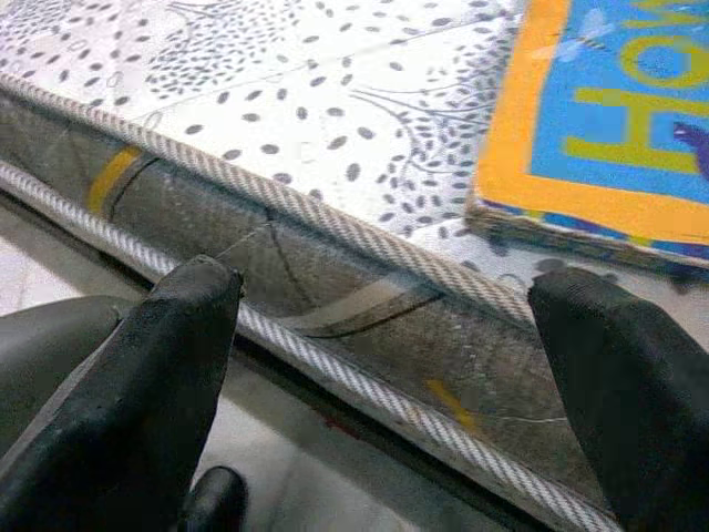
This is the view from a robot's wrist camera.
Tell me if the book at [622, 123] is nearer to the camera than 28 cm. (yes/no) Yes.
I'd like the distance from the camera to the spot at pixel [647, 124]. I need it in centimeters. 15.8
Say how far the spot at pixel [445, 426] is from the book at [622, 123]. I need it in centimeters. 12.9
Could you estimate how far the spot at pixel [445, 426] is from the camera? I need it in centimeters. 18.0
What is the range offset of the spot at pixel [171, 54] behind the spot at pixel [575, 247]? I need it in centimeters. 9.6
Depth reading at the spot at pixel [671, 166]? I need it in centimeters. 14.7
Tell me how far into the scene the spot at pixel [74, 197] sits, measured from the camera. I need it in centimeters. 26.3
For this image, is the spot at pixel [302, 101] less than 10 cm away from the camera? (yes/no) No.
